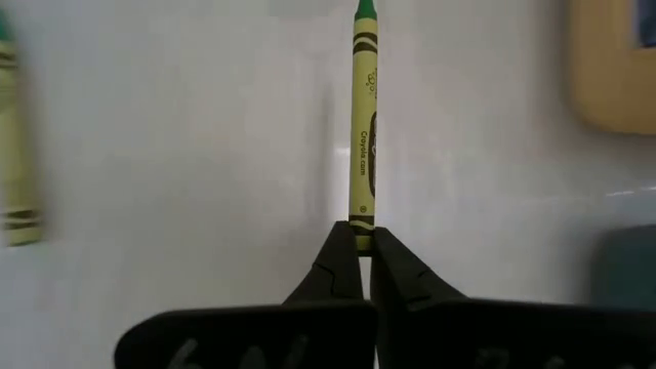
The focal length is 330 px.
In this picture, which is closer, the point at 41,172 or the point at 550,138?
the point at 41,172

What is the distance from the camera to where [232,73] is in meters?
0.145

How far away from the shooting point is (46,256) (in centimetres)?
12.2

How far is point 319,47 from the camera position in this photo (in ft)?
0.506

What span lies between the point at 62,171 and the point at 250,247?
78 mm

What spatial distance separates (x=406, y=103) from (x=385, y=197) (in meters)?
0.047

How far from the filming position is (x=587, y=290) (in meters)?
0.164

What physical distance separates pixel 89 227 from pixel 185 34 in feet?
0.290

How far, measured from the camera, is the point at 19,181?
0.395 feet

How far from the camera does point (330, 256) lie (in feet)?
0.261

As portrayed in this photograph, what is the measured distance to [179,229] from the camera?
0.435ft

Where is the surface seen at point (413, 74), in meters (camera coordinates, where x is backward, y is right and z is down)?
(-0.162, 0.040, -0.054)

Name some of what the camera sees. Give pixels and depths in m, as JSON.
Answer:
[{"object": "yellow-green crayon", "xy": [362, 123], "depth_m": 0.105}]

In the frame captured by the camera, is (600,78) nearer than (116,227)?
No

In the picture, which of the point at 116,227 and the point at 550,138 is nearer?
the point at 116,227

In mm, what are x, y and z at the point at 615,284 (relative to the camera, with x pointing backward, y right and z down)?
(-167, 145, 50)

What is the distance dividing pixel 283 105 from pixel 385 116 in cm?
4.8

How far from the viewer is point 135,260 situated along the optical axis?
128 millimetres
